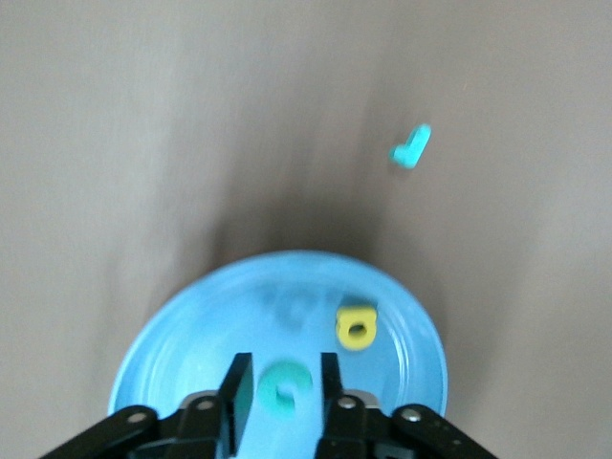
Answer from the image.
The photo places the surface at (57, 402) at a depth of 209 mm.
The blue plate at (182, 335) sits 208 mm from the camera.
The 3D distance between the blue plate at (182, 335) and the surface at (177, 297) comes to 28 mm.
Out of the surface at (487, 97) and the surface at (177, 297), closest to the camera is the surface at (177, 297).
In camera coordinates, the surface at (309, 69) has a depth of 205 mm.
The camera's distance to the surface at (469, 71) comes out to 224 mm.
